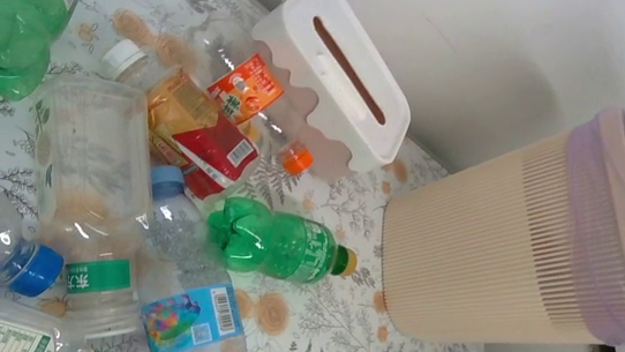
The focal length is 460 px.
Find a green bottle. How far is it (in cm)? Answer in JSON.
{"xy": [285, 246], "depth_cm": 38.8}
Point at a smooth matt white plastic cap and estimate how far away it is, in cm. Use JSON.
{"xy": [123, 53], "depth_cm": 32.7}
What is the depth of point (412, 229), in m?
0.572
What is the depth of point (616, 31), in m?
0.590
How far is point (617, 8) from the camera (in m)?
0.559
